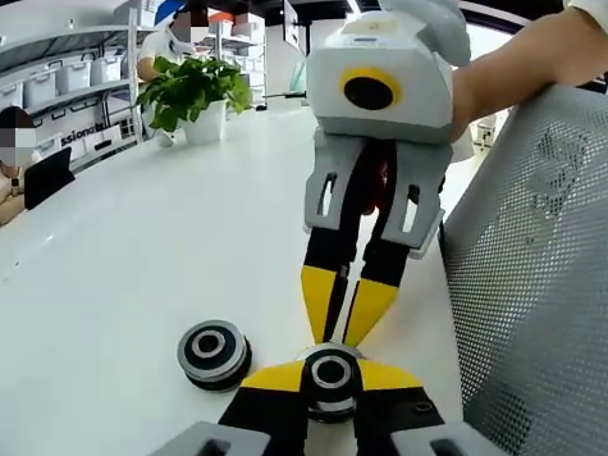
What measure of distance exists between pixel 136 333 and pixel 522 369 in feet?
0.879

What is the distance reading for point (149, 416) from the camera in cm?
11.0

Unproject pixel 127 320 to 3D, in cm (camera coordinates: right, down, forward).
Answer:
(-14.7, 7.2, 17.7)

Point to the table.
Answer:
(91,260)

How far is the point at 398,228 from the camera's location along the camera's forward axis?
13.7 centimetres

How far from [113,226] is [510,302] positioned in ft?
1.541

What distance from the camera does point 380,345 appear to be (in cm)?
15.1

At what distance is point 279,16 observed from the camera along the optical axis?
15.148ft

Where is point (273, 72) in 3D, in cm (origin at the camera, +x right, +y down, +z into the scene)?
(-75.1, -330.7, 509.6)

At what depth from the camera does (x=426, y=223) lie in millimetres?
134

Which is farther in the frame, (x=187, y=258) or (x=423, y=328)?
(x=187, y=258)

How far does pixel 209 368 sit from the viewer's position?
12.6 cm

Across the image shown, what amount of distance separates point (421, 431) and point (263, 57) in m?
5.493

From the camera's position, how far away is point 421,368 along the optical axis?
0.131 m

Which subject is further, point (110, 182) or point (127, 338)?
point (110, 182)

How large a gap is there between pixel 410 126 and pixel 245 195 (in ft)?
0.934

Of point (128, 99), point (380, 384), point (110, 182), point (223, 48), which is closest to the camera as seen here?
point (380, 384)

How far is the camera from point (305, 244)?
256 millimetres
